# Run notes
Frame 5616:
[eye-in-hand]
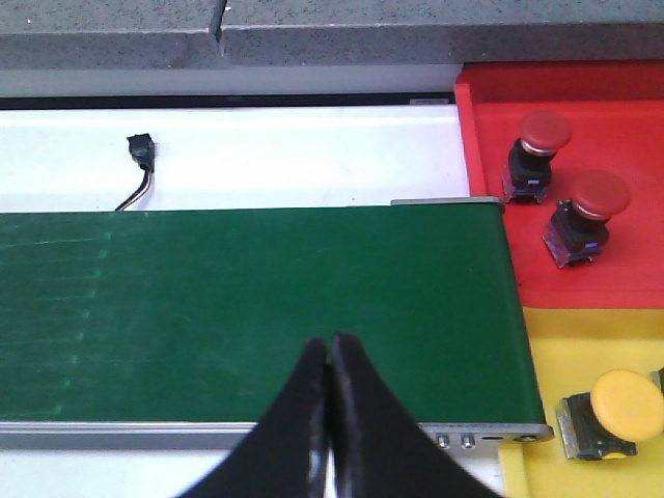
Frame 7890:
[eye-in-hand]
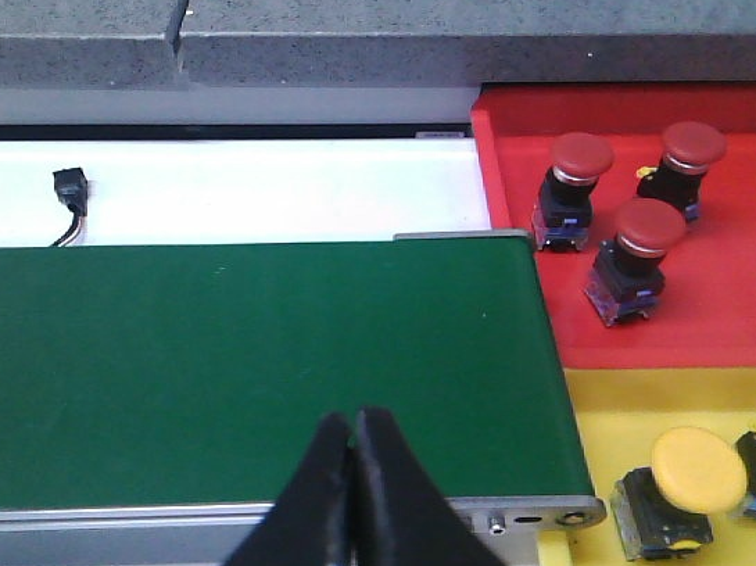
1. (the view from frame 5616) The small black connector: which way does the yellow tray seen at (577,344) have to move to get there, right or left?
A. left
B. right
A
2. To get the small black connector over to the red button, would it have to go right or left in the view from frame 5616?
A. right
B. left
A
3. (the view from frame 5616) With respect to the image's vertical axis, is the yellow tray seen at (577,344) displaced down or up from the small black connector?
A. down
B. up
A
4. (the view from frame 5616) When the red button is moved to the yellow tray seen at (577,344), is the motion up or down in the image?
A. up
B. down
B
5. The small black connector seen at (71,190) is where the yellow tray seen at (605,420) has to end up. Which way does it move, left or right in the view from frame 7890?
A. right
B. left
B
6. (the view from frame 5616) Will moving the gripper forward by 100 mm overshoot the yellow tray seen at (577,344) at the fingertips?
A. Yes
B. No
B
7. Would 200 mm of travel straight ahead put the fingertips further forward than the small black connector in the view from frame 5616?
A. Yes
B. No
B
